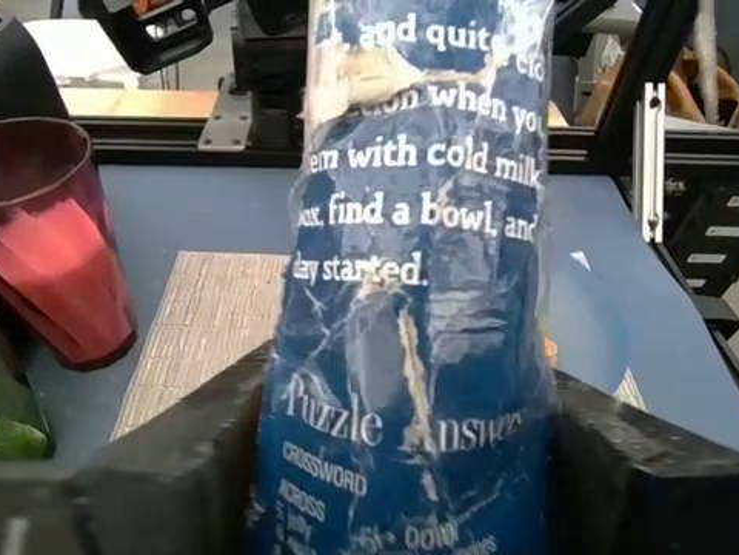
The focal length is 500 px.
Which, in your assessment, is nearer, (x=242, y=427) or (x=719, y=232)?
(x=242, y=427)

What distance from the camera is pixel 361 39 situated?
0.08 m

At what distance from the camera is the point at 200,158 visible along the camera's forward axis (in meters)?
0.52

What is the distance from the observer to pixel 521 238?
77 millimetres

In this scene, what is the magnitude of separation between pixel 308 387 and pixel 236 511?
0.068 feet

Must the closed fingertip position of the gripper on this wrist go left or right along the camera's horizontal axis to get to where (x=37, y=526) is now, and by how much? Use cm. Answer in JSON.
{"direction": "left", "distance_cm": 2.7}

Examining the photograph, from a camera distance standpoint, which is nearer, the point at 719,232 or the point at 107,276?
the point at 107,276

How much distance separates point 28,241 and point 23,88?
0.16 metres

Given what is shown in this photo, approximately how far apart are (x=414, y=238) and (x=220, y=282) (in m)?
0.36

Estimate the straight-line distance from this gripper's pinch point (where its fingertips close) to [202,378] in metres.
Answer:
0.27

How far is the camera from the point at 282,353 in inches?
3.06

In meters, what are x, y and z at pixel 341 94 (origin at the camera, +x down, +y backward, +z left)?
(-0.029, -0.079, 0.005)

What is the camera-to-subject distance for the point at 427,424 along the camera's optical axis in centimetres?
7.0

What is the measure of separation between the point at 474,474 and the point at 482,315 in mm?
23

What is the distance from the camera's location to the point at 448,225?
0.240 feet

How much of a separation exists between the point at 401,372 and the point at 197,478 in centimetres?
3.0

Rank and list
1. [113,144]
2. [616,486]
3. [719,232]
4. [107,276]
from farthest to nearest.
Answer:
[719,232], [113,144], [107,276], [616,486]

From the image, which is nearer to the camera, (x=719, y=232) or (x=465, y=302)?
(x=465, y=302)

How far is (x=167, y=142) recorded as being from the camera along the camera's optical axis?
0.53 metres

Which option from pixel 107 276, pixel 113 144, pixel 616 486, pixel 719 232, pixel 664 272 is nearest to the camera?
pixel 616 486

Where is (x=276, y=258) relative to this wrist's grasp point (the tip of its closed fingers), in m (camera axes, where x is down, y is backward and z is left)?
(-0.037, -0.320, 0.085)

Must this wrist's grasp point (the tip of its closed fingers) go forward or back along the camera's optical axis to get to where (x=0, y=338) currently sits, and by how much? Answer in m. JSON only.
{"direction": "forward", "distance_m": 0.124}

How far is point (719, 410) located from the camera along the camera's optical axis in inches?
13.74

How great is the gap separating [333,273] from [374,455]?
0.088 feet

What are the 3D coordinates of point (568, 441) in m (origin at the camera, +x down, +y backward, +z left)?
(0.024, -0.074, -0.029)

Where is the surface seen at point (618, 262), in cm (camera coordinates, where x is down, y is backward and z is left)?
(-1.3, -45.1, -21.8)

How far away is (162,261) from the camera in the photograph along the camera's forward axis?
42.0 cm
